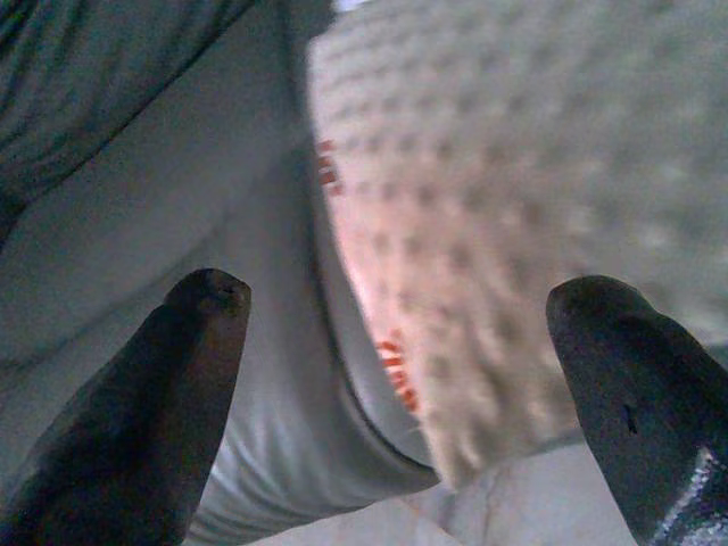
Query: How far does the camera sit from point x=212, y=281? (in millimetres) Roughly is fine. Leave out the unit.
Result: 93
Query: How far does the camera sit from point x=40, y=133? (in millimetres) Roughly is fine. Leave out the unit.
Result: 613
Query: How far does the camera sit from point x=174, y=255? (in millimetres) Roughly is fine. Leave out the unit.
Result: 433
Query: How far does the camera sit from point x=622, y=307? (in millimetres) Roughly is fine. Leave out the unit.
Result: 82
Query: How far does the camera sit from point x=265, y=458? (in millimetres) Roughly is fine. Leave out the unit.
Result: 283
